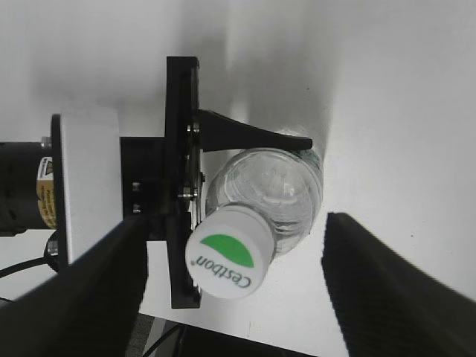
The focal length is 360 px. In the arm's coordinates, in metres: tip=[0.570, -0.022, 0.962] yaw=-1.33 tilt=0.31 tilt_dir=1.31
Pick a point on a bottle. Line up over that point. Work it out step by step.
Bottle: pixel (265, 196)
Spot straight below the gripper: (251, 213)
Error right in the picture ~ -0.004 m
Error up in the picture ~ -0.011 m (measured in the arm's xy plane; from this camera angle, the point appears above the landing spot)
Picture right, in the arm's axes = (cos(yaw), sin(yaw)) = (cos(-1.33), sin(-1.33)) = (0.238, -0.971)
Picture up, in the arm's axes = (-sin(yaw), cos(yaw)) = (0.971, 0.238)
Move = error right * picture right + error up * picture up = -0.004 * (0.238, -0.971) + (-0.011) * (0.971, 0.238) = (-0.012, 0.001) m
New position = tip + move = (0.570, -0.022) + (-0.012, 0.001) = (0.558, -0.021) m
Length of the move = sqrt((-0.012)**2 + 0.001**2) = 0.012 m
Lined up before moving (within 0.02 m)? 0.012 < 0.02, so yes
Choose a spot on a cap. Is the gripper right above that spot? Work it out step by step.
Cap: pixel (230, 248)
Spot straight below the gripper: (251, 213)
Error right in the picture ~ -0.006 m
Error up in the picture ~ -0.010 m
Picture right, in the arm's axes = (cos(yaw), sin(yaw)) = (cos(-1.33), sin(-1.33)) = (0.238, -0.971)
Picture up, in the arm's axes = (-sin(yaw), cos(yaw)) = (0.971, 0.238)
Move = error right * picture right + error up * picture up = -0.006 * (0.238, -0.971) + (-0.010) * (0.971, 0.238) = (-0.011, 0.003) m
New position = tip + move = (0.570, -0.022) + (-0.011, 0.003) = (0.559, -0.019) m
Length of the move = sqrt((-0.011)**2 + 0.003**2) = 0.011 m
Lined up (within 0.02 m)? 0.011 < 0.02, so yes
